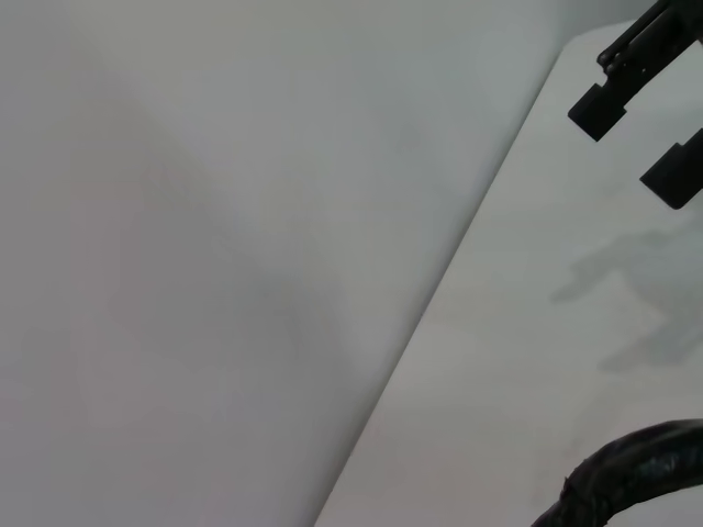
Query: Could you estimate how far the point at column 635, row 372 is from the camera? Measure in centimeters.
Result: 36.9 centimeters.
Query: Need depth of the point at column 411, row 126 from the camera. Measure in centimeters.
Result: 47.2 centimeters.
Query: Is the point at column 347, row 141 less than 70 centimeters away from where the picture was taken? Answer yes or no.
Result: Yes.
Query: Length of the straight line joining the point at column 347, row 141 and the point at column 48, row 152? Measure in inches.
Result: 7.5 inches.
